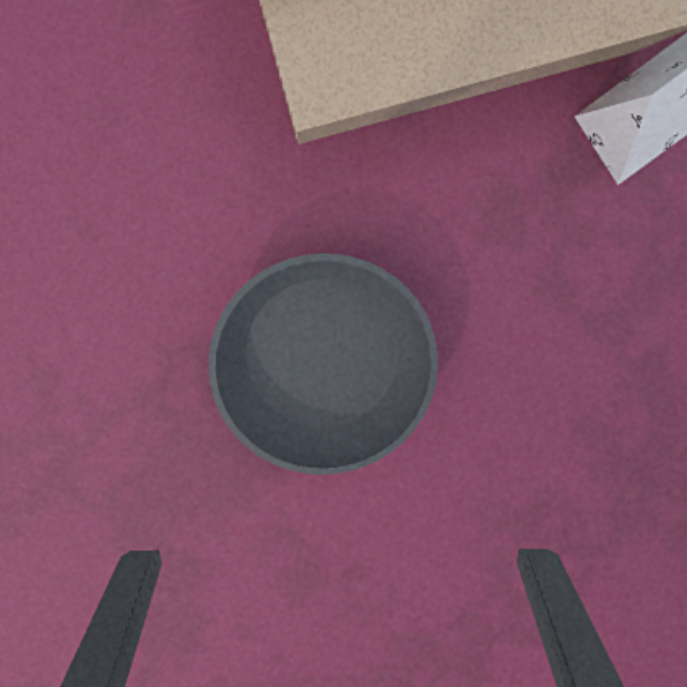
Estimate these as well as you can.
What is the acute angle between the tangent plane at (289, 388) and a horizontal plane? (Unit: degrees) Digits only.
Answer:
0
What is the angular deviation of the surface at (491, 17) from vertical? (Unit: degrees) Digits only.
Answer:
90
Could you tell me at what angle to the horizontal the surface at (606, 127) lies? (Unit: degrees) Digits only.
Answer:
90
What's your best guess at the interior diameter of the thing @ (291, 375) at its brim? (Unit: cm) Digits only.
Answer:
7
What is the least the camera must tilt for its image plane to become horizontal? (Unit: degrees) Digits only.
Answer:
16
